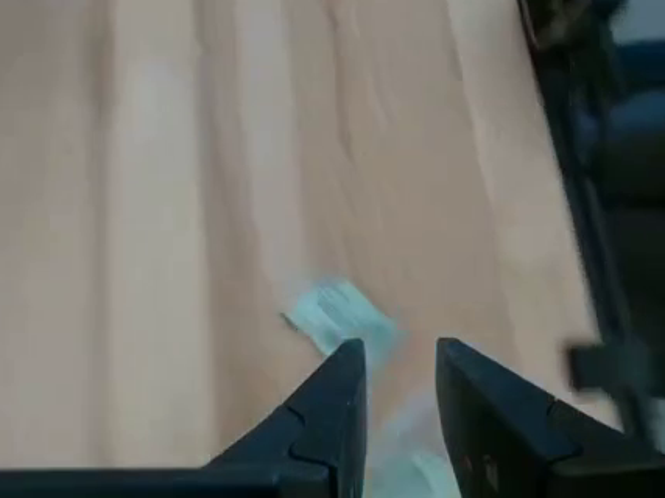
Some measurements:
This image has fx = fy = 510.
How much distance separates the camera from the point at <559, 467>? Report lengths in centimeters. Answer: 5.5 centimeters
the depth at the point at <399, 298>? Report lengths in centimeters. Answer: 22.9 centimeters
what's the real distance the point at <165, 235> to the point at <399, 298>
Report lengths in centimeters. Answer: 10.7 centimeters
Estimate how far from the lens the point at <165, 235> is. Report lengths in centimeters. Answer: 22.4 centimeters
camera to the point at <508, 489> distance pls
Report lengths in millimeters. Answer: 67 millimeters
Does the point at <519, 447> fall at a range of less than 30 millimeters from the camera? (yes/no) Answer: no
